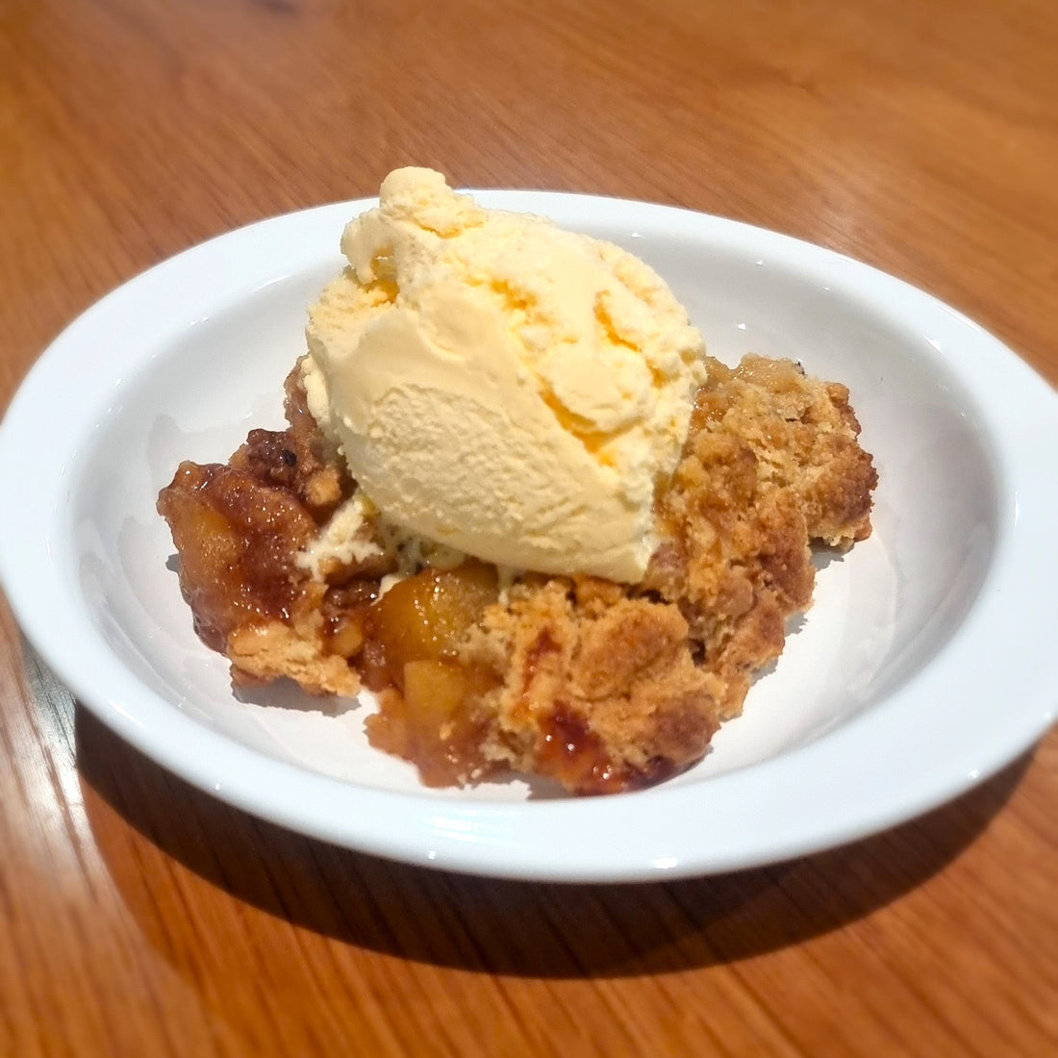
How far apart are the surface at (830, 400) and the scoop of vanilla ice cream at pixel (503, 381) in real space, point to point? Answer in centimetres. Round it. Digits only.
8

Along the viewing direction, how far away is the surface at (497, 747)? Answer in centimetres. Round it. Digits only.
24

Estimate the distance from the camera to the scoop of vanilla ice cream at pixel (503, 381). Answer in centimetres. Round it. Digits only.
24

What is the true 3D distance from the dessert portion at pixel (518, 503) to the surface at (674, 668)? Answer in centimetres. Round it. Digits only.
4

